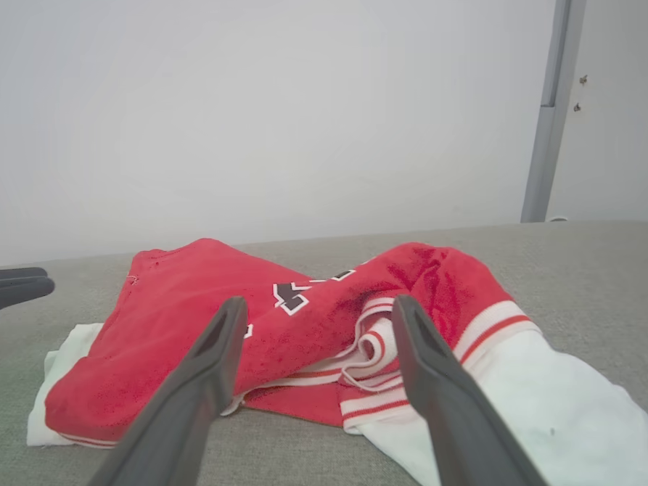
The segment joining the surface at (75, 312) and the surface at (120, 106) has a length of 0.353m.
The picture puts the surface at (273, 394) at a depth of 0.212m.
The distance between the lens and the surface at (196, 216) is 0.626m.
The surface at (622, 255) appears at a camera distance of 0.332m.
The camera is separated from the surface at (24, 83) by 0.525m.
The surface at (525, 56) and the surface at (75, 312) differ in depth, and the closer of them is the surface at (75, 312).
As far as I can tell, the surface at (120, 106) is 0.541m from the camera.
